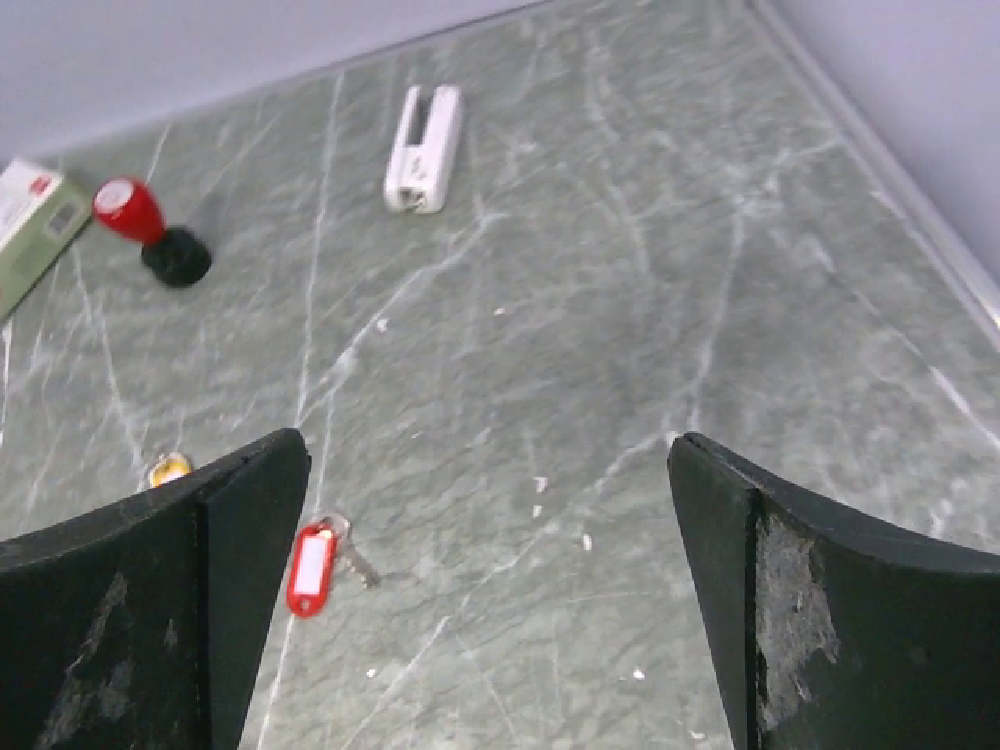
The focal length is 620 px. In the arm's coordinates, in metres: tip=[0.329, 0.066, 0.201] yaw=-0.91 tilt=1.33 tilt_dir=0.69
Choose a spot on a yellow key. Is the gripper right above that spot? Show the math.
Yellow key: at (166, 466)
Going straight down, the gripper lands at: (554, 562)
Gap right in the image ≈ -0.235 m
Gap up in the image ≈ 0.058 m
Image right, in the arm's axes = (cos(yaw), sin(yaw)) = (cos(-0.91), sin(-0.91)) = (0.614, -0.790)
Image up, in the arm's axes = (-sin(yaw), cos(yaw)) = (0.790, 0.614)
Move = gap right × image right + gap up × image up = -0.235 × (0.614, -0.790) + 0.058 × (0.790, 0.614) = (-0.098, 0.221) m
Target = tip + move = (0.329, 0.066) + (-0.098, 0.221) = (0.231, 0.287) m
Length of the move = √((-0.098)² + 0.221²) = 0.242 m
Lined up (within 0.02 m)? 0.242 ≥ 0.02, so no
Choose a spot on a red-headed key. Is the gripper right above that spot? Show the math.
Red-headed key: at (314, 567)
Going straight down, the gripper lands at: (554, 562)
Gap right in the image ≈ -0.129 m
Gap up in the image ≈ -0.002 m
Image right, in the arm's axes = (cos(yaw), sin(yaw)) = (cos(-0.91), sin(-0.91)) = (0.614, -0.790)
Image up, in the arm's axes = (-sin(yaw), cos(yaw)) = (0.790, 0.614)
Move = gap right × image right + gap up × image up = -0.129 × (0.614, -0.790) + (-0.002) × (0.790, 0.614) = (-0.081, 0.101) m
Target = tip + move = (0.329, 0.066) + (-0.081, 0.101) = (0.248, 0.167) m
Length of the move = √((-0.081)² + 0.101²) = 0.129 m
Lined up (within 0.02 m)? 0.129 ≥ 0.02, so no
